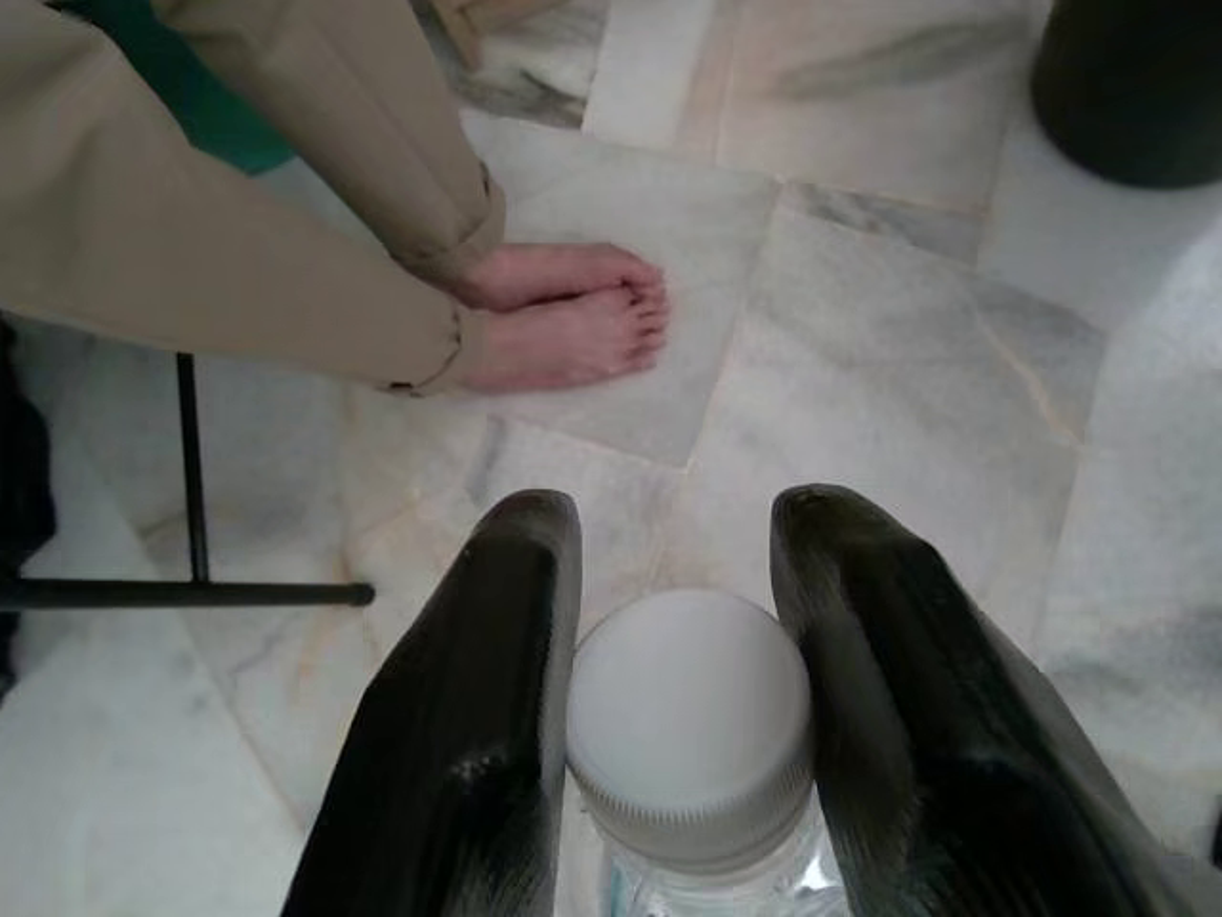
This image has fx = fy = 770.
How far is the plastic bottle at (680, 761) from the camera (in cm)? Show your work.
Physical size ≈ 2.4 cm
Opposite edges: (574, 776), (812, 744)
Size in the image = √((812 − 574)² + (776 − 744)²) = 240 px
Distance = focal length × physical size / size in the image = 770 × 2.4 / 240 = 7.7 cm
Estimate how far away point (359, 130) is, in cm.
53.9
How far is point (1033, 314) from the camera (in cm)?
71.5
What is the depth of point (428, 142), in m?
0.59
